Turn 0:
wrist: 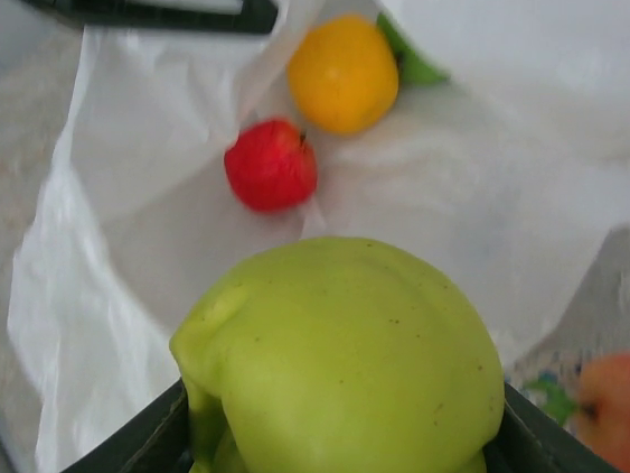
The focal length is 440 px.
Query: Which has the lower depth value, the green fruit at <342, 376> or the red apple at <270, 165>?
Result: the green fruit
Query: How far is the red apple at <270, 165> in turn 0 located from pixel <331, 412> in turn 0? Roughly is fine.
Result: 22 cm
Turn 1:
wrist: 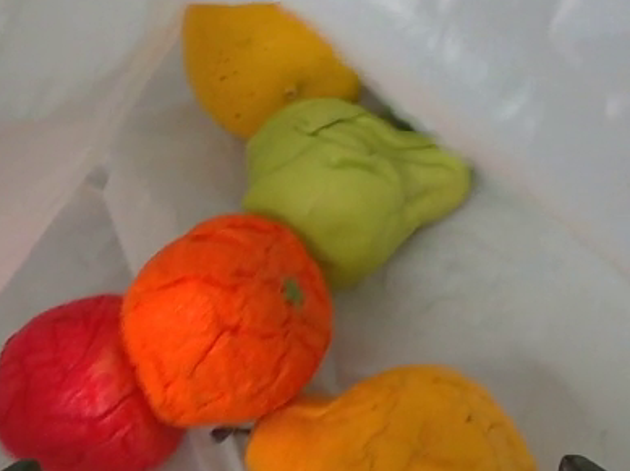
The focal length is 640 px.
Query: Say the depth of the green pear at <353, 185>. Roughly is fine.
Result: 21 cm
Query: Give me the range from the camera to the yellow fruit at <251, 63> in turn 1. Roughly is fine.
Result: 24 cm
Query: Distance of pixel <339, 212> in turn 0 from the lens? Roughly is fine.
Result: 31 cm
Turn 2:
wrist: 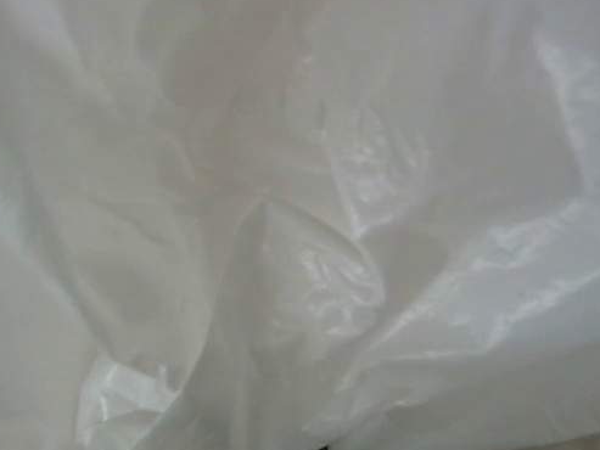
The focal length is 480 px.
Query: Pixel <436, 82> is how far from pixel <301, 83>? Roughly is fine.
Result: 7 cm
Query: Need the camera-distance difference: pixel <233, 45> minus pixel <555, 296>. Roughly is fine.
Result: 8 cm
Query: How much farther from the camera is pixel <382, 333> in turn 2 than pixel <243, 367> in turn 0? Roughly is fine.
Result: 13 cm
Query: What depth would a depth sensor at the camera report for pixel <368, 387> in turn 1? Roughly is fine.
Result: 17 cm
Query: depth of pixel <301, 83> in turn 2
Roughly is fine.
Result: 26 cm
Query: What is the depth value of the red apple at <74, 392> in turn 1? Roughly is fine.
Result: 18 cm
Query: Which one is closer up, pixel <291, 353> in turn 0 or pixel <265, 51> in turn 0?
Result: pixel <291, 353> in turn 0
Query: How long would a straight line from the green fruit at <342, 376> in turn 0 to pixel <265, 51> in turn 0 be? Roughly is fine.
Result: 17 cm
